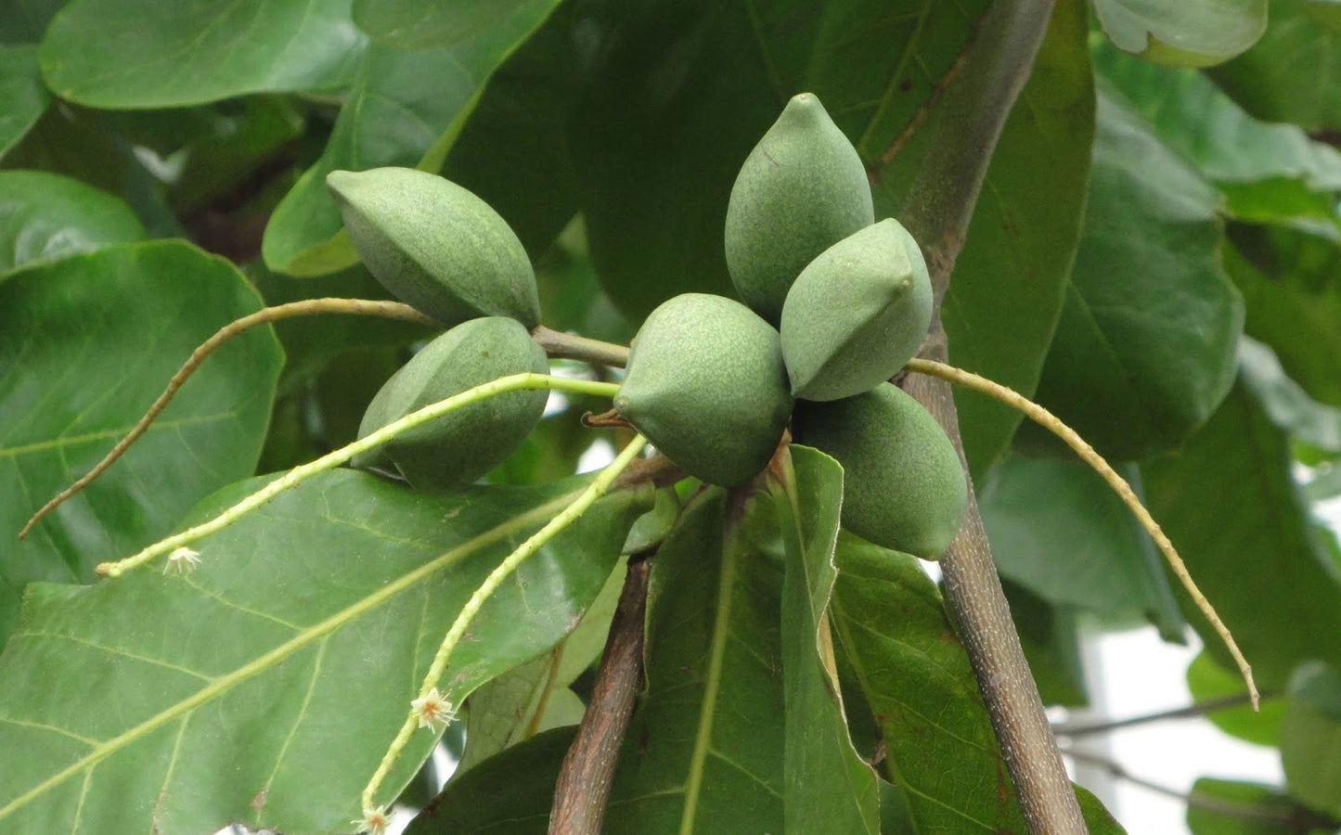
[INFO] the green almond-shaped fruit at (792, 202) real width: 3.1 cm
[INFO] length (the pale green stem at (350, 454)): 12.3 cm
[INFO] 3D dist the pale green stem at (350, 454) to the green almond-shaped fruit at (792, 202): 12.2 cm
